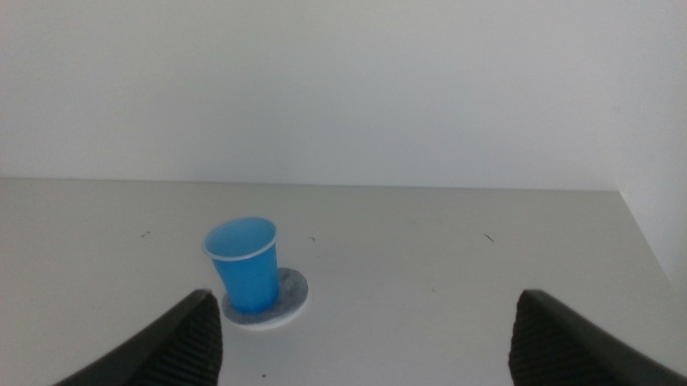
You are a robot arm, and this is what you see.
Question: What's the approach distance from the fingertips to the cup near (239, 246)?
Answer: Estimated 0.339 metres.

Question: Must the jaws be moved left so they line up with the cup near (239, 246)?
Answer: Yes.

